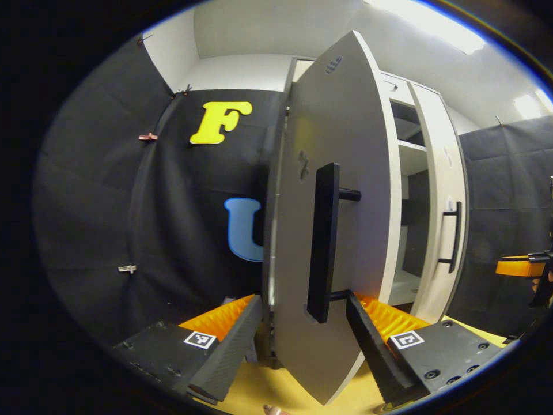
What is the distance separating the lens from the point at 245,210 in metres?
0.865

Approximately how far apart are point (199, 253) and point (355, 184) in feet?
2.707

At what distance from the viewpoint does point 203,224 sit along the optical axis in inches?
31.95

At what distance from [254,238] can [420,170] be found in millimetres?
800

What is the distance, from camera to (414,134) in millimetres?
517

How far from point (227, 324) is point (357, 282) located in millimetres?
114

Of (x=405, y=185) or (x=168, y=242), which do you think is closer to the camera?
(x=405, y=185)

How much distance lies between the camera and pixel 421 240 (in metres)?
0.507

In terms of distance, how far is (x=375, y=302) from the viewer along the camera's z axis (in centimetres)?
10.6

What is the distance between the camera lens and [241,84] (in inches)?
35.93

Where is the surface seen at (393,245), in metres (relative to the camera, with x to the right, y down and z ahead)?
(0.085, 0.033, 0.113)

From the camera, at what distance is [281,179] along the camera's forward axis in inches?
15.27

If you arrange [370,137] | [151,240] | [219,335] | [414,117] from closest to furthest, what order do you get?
[219,335]
[370,137]
[414,117]
[151,240]

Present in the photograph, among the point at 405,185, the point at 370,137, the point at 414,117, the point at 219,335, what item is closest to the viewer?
the point at 219,335

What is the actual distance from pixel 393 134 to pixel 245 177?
78.6 cm

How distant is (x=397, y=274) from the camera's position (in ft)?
1.774

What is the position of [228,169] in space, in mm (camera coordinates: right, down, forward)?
(-233, -205, 843)

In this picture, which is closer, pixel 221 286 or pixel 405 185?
pixel 405 185

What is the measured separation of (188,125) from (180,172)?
0.284 metres

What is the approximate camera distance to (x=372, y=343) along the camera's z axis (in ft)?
0.200

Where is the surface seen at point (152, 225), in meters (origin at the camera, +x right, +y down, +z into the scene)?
(-0.594, 0.089, 0.726)

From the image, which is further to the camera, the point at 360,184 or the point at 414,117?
the point at 414,117

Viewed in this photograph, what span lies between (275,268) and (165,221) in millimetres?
644
